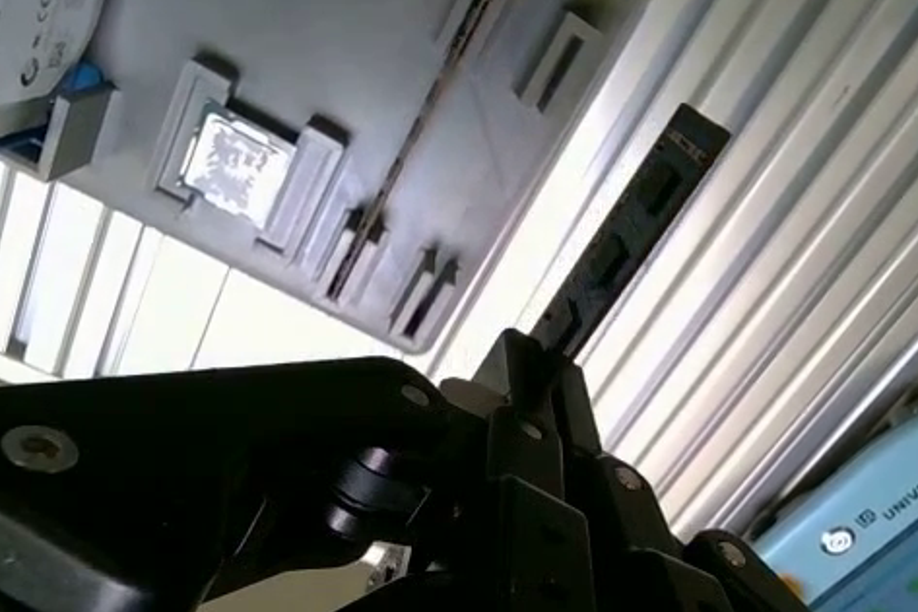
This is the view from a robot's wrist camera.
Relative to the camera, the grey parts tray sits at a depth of 288 millimetres.
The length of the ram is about 50 millimetres.
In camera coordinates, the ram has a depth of 135 millimetres.
